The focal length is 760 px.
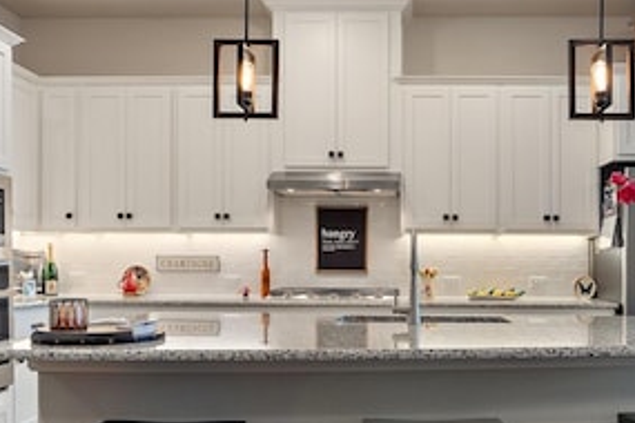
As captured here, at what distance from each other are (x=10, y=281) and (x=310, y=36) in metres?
2.42

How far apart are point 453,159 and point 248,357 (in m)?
3.35

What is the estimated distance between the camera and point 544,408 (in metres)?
2.47

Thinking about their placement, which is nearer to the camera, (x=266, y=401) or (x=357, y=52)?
(x=266, y=401)

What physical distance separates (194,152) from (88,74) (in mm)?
1149

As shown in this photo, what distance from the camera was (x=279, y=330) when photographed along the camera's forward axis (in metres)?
2.66

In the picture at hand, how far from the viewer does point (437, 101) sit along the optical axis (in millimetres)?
5161

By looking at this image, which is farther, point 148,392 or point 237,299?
point 237,299

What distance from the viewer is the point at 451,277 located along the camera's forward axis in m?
5.39

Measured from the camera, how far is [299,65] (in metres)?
5.18

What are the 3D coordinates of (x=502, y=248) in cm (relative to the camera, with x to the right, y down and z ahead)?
(133, 27, 538)

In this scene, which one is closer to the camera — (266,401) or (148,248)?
(266,401)

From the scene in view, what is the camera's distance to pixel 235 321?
10.0 feet

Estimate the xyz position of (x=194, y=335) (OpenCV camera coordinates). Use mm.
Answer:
(-402, 415, 2547)

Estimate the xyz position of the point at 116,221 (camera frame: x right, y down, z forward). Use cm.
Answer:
(-135, 8, 534)

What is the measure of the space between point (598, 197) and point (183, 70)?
3.08m

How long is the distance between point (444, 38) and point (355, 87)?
89 centimetres

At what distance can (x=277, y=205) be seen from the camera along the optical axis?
5473mm

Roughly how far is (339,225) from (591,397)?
10.3 ft

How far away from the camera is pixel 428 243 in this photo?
5460 mm

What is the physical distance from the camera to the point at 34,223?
5324 mm
